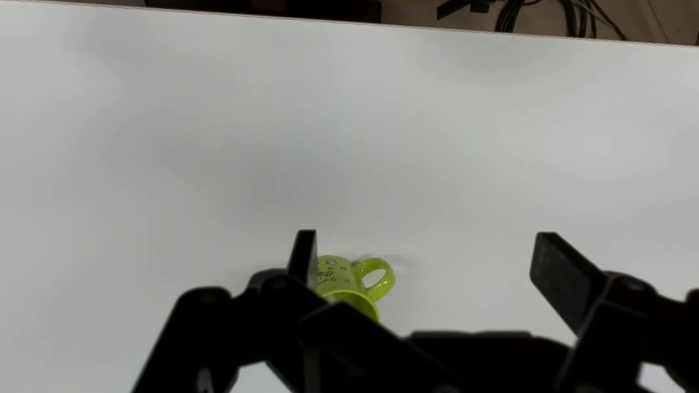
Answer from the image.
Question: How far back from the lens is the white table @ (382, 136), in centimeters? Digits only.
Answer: 46.8

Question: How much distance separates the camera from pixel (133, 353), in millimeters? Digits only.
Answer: 475

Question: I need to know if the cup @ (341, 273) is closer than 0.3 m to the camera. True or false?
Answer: False

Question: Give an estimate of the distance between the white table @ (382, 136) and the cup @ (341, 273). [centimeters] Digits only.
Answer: 16.4

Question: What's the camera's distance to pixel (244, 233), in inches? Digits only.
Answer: 18.3

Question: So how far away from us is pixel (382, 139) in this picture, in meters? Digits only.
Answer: 0.468

